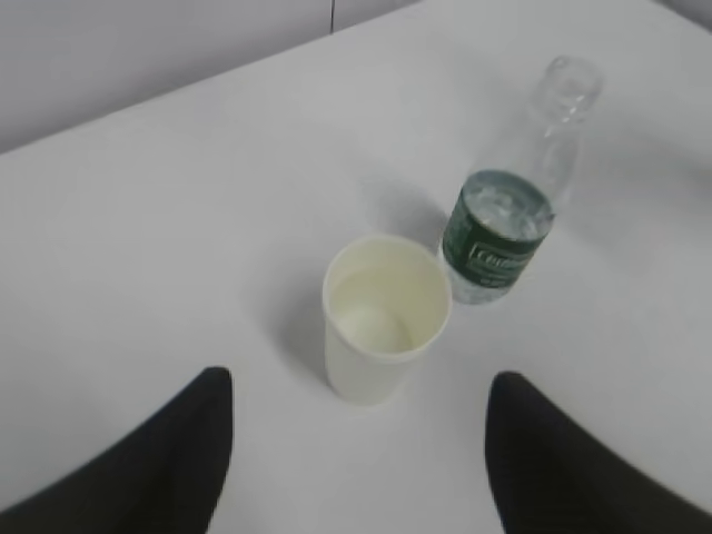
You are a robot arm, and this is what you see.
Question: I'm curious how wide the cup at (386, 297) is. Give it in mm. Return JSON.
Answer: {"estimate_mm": 66}

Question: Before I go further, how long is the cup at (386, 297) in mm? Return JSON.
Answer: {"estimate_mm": 97}

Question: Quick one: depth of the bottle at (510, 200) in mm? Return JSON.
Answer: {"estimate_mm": 333}

